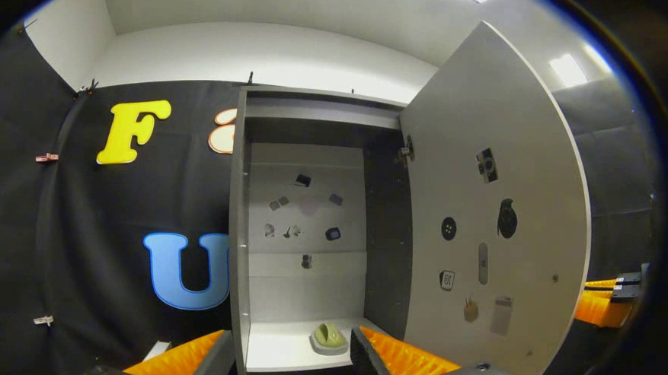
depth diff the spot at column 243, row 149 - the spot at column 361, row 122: -11.6cm.
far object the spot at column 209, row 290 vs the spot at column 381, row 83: The spot at column 381, row 83.
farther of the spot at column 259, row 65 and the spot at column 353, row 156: The spot at column 259, row 65.
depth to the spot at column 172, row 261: 65.2cm.
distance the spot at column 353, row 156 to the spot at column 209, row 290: 72.0cm.
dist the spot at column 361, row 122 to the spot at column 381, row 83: 92.0cm.
